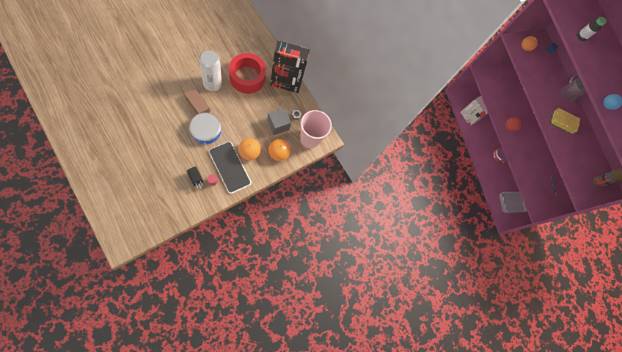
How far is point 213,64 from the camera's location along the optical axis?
3.403ft

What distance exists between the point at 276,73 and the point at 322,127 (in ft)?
0.661

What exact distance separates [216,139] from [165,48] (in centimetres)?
33.1

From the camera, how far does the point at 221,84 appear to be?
1.155 metres

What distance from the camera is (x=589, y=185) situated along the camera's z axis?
5.536ft

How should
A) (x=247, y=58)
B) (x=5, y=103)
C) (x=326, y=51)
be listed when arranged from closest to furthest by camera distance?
(x=247, y=58), (x=326, y=51), (x=5, y=103)

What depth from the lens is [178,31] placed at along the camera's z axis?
120.1cm

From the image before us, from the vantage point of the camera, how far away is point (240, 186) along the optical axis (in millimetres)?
1079

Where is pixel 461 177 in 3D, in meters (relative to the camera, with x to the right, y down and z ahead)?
(0.845, 0.010, 2.219)

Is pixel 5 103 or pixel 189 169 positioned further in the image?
pixel 5 103

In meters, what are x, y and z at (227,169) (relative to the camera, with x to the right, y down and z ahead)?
(-0.231, -0.017, 1.087)

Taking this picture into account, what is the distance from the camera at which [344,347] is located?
72.71 inches

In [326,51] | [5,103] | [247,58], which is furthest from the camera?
[5,103]

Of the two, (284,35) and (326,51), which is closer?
(326,51)

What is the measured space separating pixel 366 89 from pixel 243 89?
0.572 m

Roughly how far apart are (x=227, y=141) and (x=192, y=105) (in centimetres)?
14.1

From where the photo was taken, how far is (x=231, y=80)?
1151 millimetres

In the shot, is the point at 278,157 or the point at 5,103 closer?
the point at 278,157

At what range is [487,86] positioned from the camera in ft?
6.857

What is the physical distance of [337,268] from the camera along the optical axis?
6.406 feet

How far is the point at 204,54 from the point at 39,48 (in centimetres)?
48.8

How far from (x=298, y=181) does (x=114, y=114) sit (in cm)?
109.4

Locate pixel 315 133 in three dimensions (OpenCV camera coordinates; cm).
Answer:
(1.4, -12.5, 116.9)
